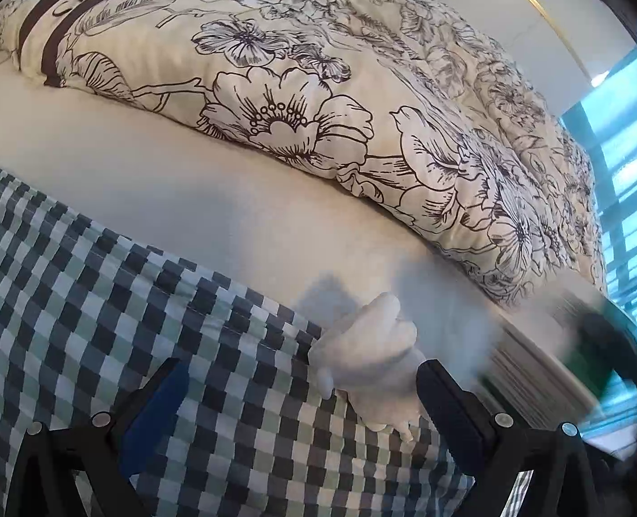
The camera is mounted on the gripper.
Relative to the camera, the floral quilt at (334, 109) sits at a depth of 0.15 m.
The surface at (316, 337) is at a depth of 0.14 m.
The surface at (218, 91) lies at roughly 0.14 m from the camera.
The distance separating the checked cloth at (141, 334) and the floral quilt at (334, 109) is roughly 0.16 m.
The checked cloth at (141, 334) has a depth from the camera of 0.09 m.
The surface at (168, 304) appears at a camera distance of 0.11 m.
